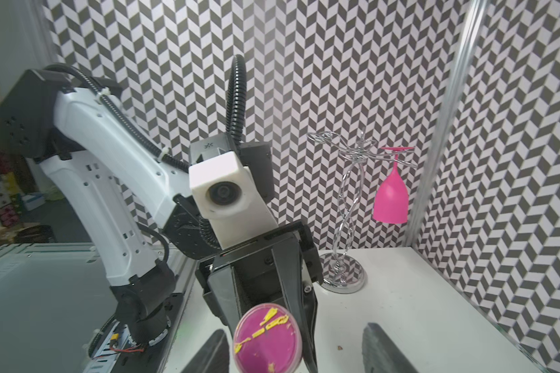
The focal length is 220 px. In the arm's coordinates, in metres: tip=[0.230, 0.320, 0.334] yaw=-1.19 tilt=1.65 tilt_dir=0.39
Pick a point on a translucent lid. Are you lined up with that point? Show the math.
Translucent lid: at (265, 343)
Going straight down, the gripper lands at: (287, 371)
Error right in the picture ≈ -0.011 m
Error up in the picture ≈ 0.010 m
Picture right, in the arm's axes = (cos(yaw), sin(yaw)) = (cos(-1.19), sin(-1.19)) = (0.372, -0.928)
Picture up, in the arm's axes = (-sin(yaw), cos(yaw)) = (0.928, 0.372)
Move = error right × picture right + error up × picture up = -0.011 × (0.372, -0.928) + 0.010 × (0.928, 0.372) = (0.005, 0.014) m
New position = tip + move = (0.230, 0.320) + (0.005, 0.014) = (0.235, 0.334) m
Length of the move = √(0.005² + 0.014²) = 0.015 m
Lined up (within 0.02 m)? 0.015 < 0.02, so yes
